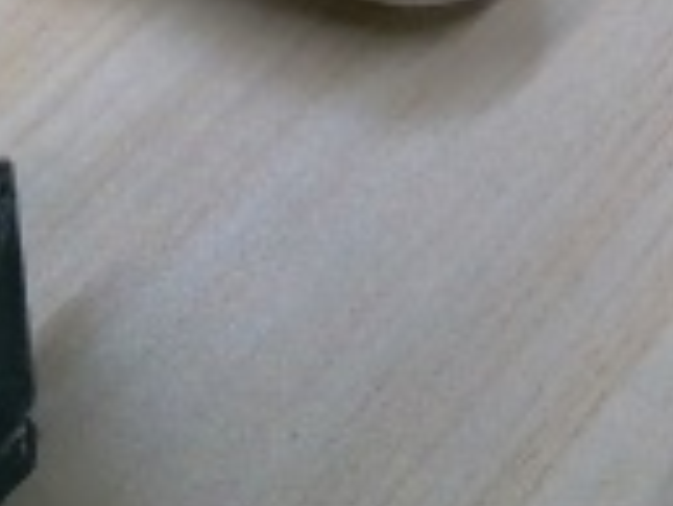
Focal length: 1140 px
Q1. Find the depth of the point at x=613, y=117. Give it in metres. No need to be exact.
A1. 0.12 metres

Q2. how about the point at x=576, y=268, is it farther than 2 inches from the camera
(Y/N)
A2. Y

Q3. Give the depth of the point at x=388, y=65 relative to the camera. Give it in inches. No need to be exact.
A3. 5 inches

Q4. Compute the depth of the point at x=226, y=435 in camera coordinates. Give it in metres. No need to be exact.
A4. 0.11 metres

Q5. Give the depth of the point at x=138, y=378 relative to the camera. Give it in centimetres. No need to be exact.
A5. 11 centimetres

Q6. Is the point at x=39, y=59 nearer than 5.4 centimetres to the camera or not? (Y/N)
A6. N

